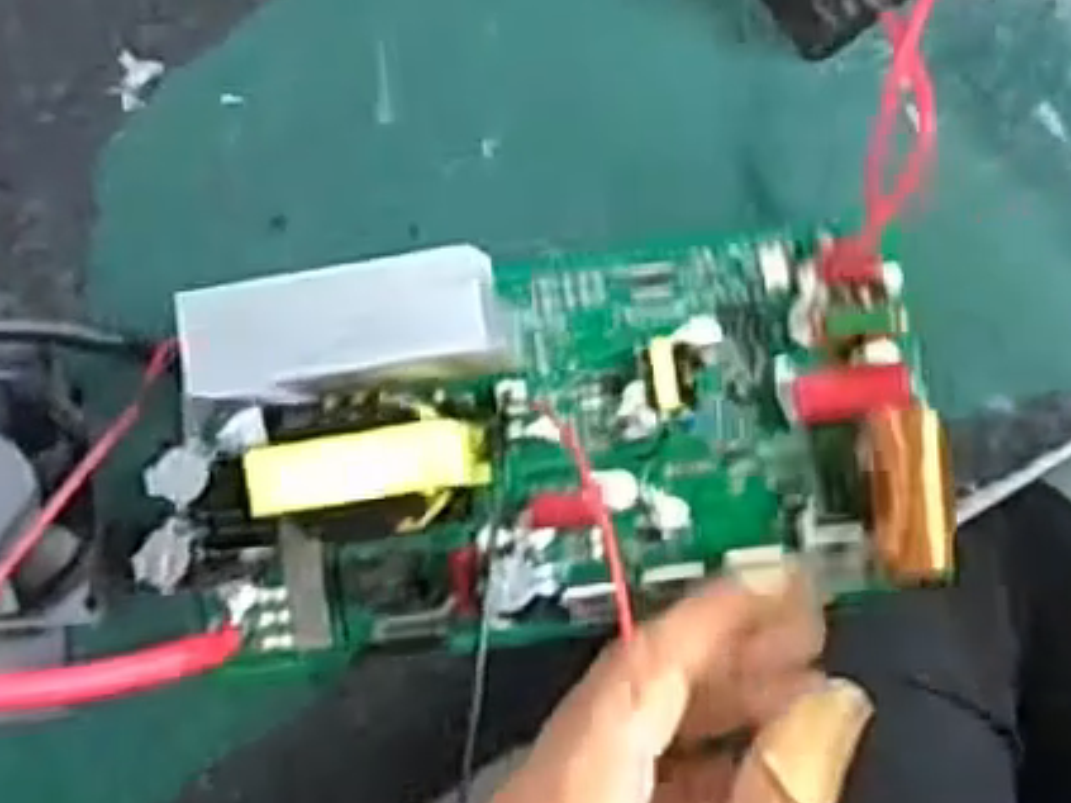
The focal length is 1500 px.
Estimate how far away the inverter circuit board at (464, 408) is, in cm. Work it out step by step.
Edges: (148, 470), (944, 434)
Actual size ≈ 19.0 cm
Size in the image = √((944 - 148)² + (470 - 434)²) = 797 px
Depth = focal length · actual size / size in the image = 1500 · 19.0 / 797 = 35.8 cm
